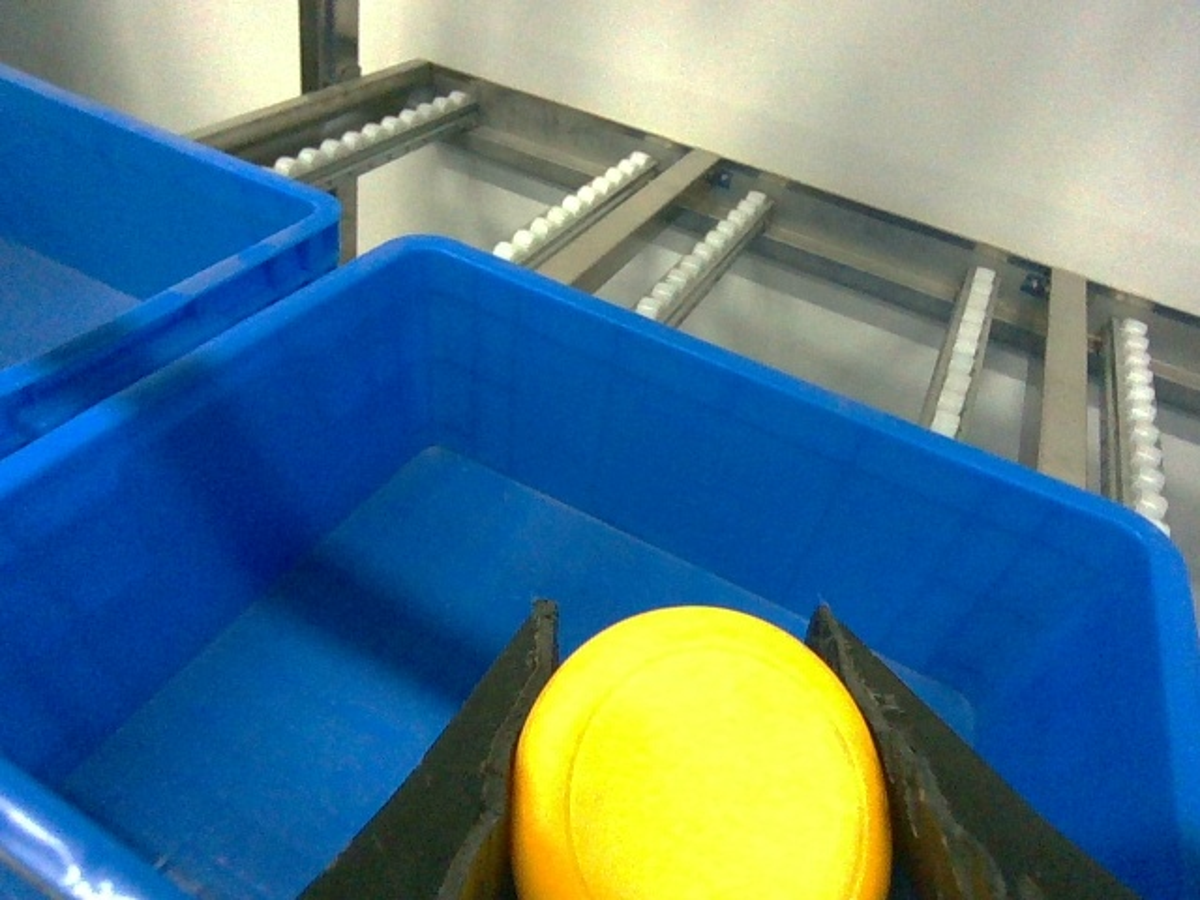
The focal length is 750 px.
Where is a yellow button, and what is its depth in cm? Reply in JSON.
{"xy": [704, 769], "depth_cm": 6.9}
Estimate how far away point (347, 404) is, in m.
0.432
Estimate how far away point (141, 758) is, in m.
0.362
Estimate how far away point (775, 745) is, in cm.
7.2
